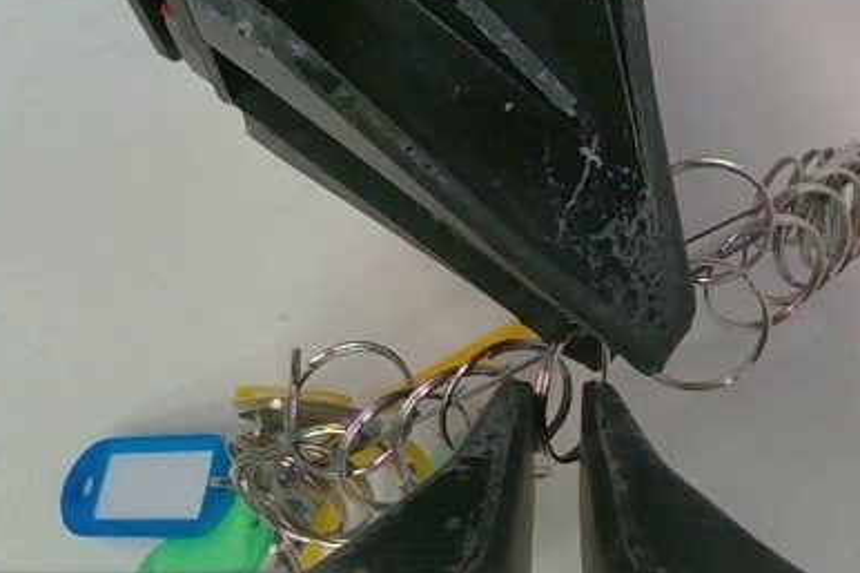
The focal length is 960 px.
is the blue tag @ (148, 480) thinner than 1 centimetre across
No.

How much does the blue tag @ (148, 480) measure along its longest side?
Lengthwise, the blue tag @ (148, 480) comes in at around 3.7 centimetres.

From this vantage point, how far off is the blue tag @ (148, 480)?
From where the picture was taken, the blue tag @ (148, 480) is about 21.8 centimetres away.

